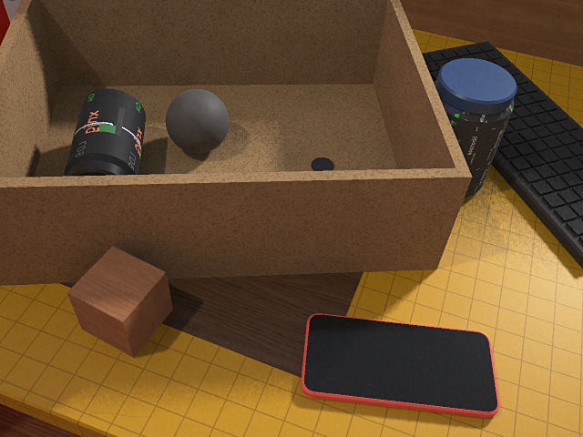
Prompt: Does the camera see the coin seen at (x=322, y=164) from a shorter distance than the surface at (x=122, y=305)?
Response: Nope.

Prompt: Does the camera see the keyboard seen at (x=535, y=149) from a shorter distance than the jar seen at (x=107, y=136)?
Response: Nope.

Prompt: Does the camera see the surface at (x=345, y=189) from a shorter distance than the surface at (x=124, y=141)?
Response: Yep.

Prompt: Does the camera see the ball seen at (x=197, y=121) from a shorter distance than the surface at (x=118, y=322)?
Response: Nope.

